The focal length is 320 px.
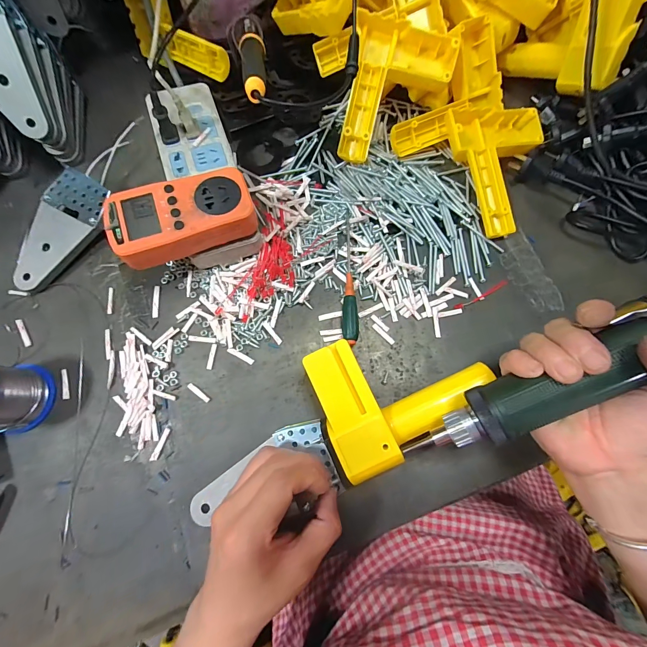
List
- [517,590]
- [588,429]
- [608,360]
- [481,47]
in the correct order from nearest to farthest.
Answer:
1. [608,360]
2. [588,429]
3. [517,590]
4. [481,47]

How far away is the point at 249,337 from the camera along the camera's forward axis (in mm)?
328

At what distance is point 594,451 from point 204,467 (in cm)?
30.9

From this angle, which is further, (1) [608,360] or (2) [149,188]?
(2) [149,188]

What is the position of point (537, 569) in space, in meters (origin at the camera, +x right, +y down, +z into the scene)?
(0.222, 0.255, 0.329)

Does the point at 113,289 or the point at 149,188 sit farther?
the point at 113,289

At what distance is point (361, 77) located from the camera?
0.35 metres

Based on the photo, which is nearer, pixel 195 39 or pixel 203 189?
pixel 203 189

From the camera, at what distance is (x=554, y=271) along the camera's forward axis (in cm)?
35.5

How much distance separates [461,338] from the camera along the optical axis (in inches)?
13.06

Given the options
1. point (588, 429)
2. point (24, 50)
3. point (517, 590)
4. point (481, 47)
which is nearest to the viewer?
point (588, 429)

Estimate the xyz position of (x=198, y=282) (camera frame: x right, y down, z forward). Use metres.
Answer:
(-0.134, -0.045, 0.342)

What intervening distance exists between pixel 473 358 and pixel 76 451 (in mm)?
400

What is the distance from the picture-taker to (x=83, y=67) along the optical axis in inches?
17.23

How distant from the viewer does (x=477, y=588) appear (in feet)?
0.89

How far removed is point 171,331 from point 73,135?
10.94 inches

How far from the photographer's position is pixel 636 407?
8.02 inches

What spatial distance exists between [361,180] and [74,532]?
0.45 m

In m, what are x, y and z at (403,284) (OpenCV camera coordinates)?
(0.086, -0.042, 0.343)

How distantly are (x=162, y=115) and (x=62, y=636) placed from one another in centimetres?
48.8

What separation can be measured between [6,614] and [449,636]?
362 mm

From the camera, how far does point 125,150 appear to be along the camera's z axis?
389 millimetres

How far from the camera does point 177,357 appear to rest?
326mm
